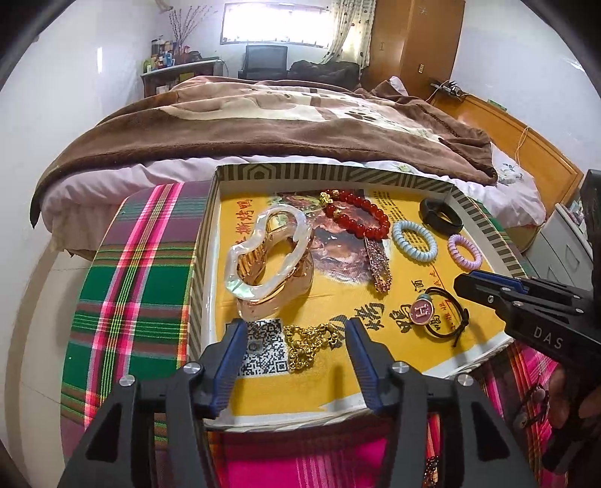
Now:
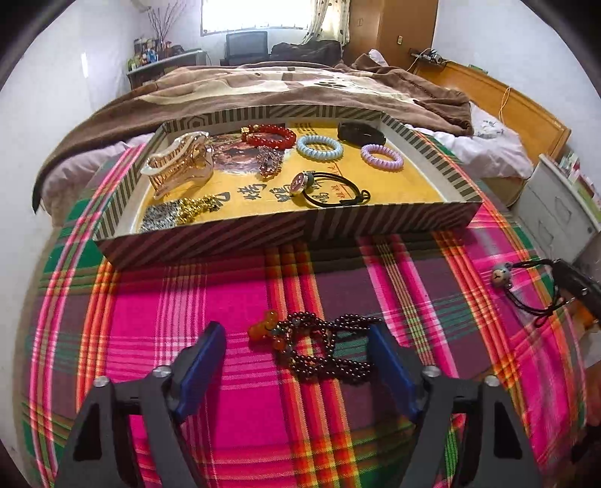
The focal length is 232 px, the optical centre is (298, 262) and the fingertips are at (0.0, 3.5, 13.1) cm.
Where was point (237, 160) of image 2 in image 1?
[334, 253]
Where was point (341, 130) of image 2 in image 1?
[427, 214]
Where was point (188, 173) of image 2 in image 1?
[293, 287]
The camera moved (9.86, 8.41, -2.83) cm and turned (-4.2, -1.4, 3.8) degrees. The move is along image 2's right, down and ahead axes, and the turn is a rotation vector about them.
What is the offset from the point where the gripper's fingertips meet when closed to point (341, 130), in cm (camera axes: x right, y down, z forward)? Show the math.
In image 1: (427, 214)
Lens distortion: too large to triangulate
Depth by eye ≈ 25.3 cm
Right of the camera ≈ 5.4 cm
Down from the camera ≈ -16.6 cm
From the fingertips = (right, down, depth) - fingertips = (5.4, -16.6, 25.3) - (0.0, 3.5, 13.1) = (5.4, -20.1, 12.2) cm
If I closed now, would that point be between the fingertips? no
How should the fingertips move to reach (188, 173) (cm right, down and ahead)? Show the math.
In image 1: (293, 287)
Lens distortion: too large to triangulate
Depth by eye ≈ 17.8 cm
Right of the camera ≈ -9.8 cm
Down from the camera ≈ -7.9 cm
From the fingertips = (right, down, depth) - fingertips = (-9.8, -7.9, 17.8) - (0.0, 3.5, 13.1) = (-9.8, -11.4, 4.7) cm
If I closed now, would that point be between the fingertips? no
